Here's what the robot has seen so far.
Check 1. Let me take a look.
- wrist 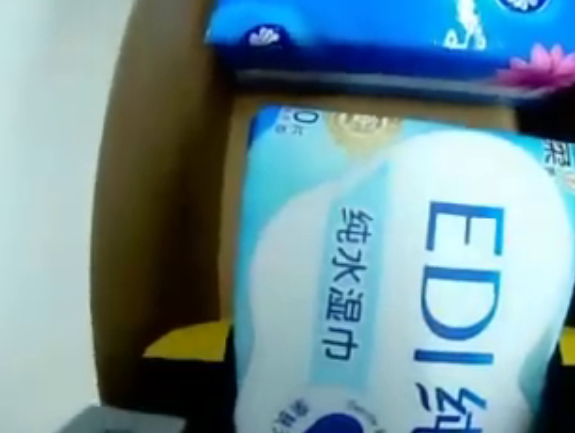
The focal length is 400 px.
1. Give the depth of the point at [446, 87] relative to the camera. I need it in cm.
13.3
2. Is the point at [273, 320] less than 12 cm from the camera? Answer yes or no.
Yes.
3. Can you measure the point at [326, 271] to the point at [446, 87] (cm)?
9.1
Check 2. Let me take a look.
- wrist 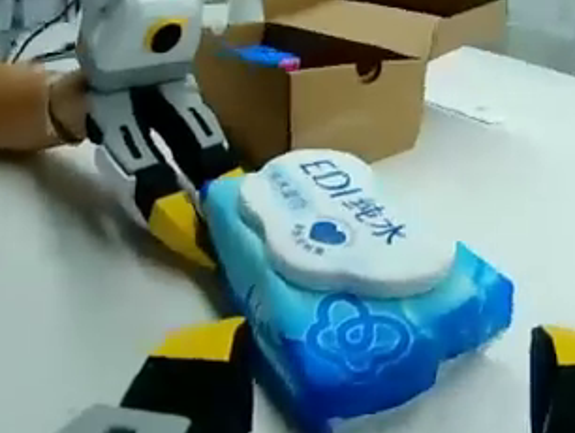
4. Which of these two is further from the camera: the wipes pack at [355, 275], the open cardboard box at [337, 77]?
open cardboard box
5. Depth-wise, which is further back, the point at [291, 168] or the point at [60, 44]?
point at [60, 44]
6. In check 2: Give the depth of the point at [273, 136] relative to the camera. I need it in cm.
29.9
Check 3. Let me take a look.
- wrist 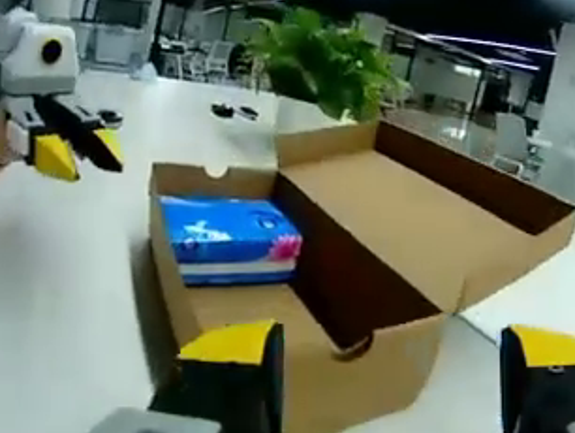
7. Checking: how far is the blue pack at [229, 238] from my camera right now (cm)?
36.2
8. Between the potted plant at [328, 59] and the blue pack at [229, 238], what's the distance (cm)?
55.6
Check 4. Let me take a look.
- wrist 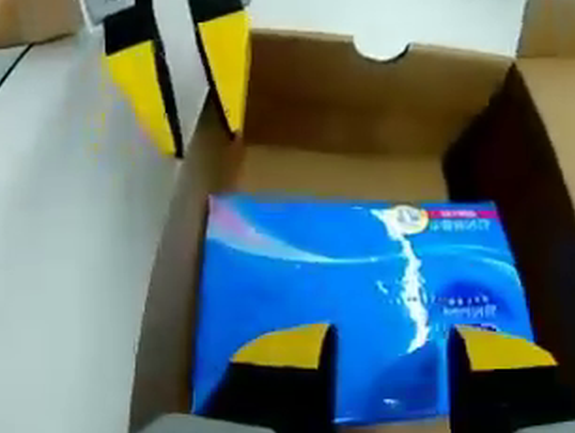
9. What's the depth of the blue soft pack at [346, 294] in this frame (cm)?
14.7
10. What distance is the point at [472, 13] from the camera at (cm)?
36.1
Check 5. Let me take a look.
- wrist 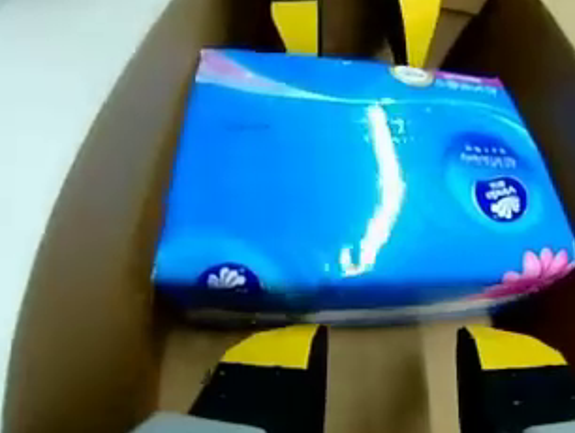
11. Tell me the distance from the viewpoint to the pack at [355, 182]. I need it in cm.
12.0
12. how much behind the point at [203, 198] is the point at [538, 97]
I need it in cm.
2.4
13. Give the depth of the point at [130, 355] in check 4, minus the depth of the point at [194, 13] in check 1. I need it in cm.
7.8
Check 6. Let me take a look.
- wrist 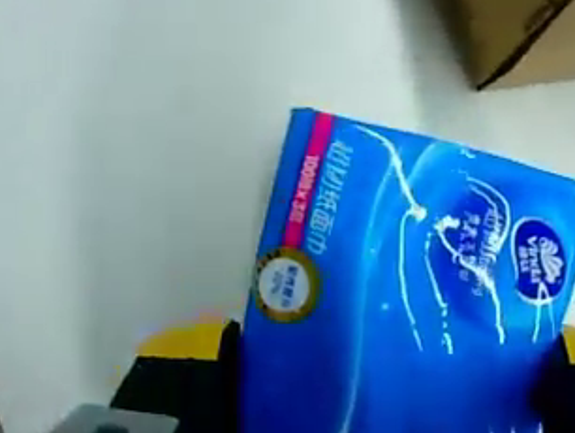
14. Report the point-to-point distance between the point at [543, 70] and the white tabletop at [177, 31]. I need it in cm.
16.7
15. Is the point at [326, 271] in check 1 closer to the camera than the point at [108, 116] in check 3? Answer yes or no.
Yes.
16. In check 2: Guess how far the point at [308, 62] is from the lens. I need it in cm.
46.4
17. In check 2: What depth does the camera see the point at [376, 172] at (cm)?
33.6
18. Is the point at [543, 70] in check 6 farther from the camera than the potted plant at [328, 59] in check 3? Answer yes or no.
No.
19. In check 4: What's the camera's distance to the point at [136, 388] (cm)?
10.4
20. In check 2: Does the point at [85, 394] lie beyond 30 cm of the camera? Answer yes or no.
No.
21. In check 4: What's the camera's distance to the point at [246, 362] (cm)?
9.7
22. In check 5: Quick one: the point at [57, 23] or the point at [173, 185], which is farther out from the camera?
point at [57, 23]
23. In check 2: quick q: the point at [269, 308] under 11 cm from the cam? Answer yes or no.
No.
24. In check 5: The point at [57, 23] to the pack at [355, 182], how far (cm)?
28.2
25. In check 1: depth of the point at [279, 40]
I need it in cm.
11.6
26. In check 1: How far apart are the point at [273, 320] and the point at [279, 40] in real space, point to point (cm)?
8.3
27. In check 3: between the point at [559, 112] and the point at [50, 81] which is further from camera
point at [559, 112]
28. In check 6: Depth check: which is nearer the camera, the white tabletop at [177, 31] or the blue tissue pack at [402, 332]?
blue tissue pack
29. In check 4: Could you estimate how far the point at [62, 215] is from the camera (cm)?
23.5
